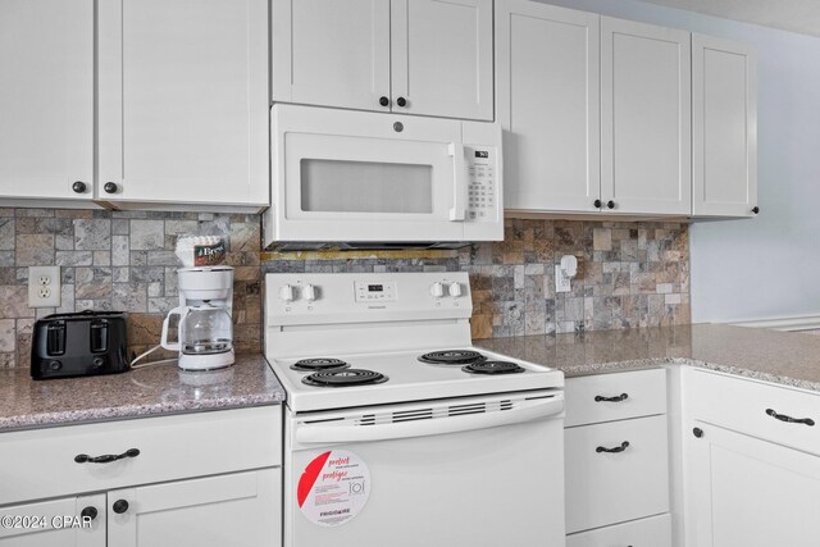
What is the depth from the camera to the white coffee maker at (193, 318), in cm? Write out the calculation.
Edge pixels: (197, 267), (197, 371)
Real size across the line of sight: about 32.5 cm
Size in the image = 371 - 267 = 104 px
Focal length: about 570 px
Distance = focal length * real size / size in the image = 570 * 32.5 / 104 = 178.1 cm
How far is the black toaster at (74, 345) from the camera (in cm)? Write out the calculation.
Edge pixels: (31, 347), (128, 339)
Real size across the line of sight: about 27.8 cm
Size in the image = sqrt((128 - 31)^2 + (347 - 339)^2) = 97 px
Distance = focal length * real size / size in the image = 570 * 27.8 / 97 = 163.4 cm
